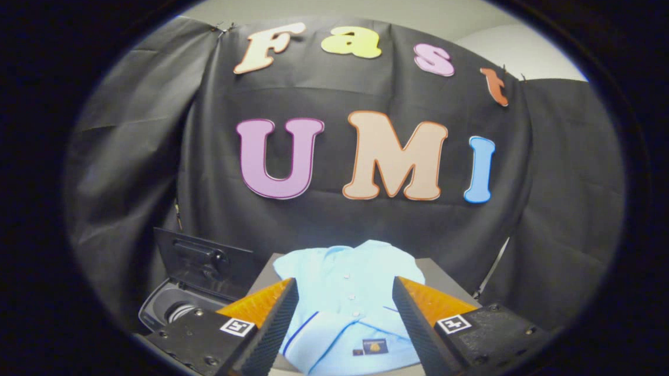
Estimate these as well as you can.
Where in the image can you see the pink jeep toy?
Pink jeep toy not visible
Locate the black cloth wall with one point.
x=345, y=228
